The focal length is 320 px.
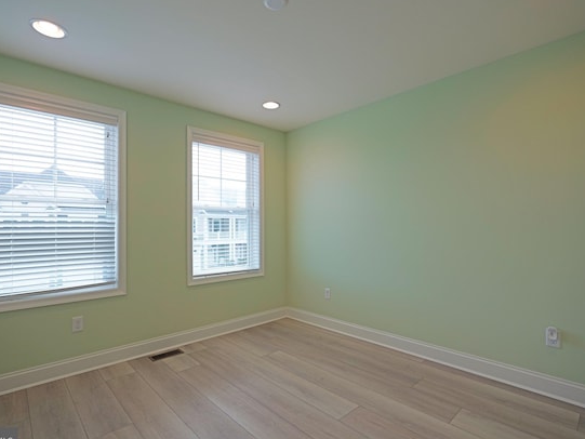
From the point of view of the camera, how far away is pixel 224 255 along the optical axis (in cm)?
380

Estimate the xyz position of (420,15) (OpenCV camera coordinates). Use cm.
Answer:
(80, -128, 201)

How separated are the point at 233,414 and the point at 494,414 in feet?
5.60

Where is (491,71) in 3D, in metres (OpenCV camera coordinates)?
(1.61, -1.20, 2.59)

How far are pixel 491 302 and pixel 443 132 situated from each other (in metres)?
1.51

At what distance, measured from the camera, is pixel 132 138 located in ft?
9.93

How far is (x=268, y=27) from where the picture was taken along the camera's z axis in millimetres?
2108

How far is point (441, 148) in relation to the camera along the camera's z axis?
2904 mm

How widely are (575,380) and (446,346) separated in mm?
865

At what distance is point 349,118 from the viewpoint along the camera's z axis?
365 cm

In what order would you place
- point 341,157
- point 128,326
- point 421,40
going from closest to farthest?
point 421,40 → point 128,326 → point 341,157

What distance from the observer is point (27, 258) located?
2.47 meters

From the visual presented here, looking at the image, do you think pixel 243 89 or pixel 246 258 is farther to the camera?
pixel 246 258

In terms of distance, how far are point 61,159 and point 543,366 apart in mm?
4114

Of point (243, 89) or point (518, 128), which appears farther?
point (243, 89)

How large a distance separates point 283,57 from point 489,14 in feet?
4.54

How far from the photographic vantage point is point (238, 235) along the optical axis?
397 centimetres

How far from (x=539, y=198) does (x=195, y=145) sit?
3.21 meters

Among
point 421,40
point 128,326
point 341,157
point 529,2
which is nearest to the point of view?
point 529,2

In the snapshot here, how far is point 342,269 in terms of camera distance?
147 inches

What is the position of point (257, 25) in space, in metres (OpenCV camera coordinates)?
(-0.23, -1.28, 2.09)

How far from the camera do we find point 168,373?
2.66 meters

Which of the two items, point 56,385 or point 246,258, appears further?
point 246,258
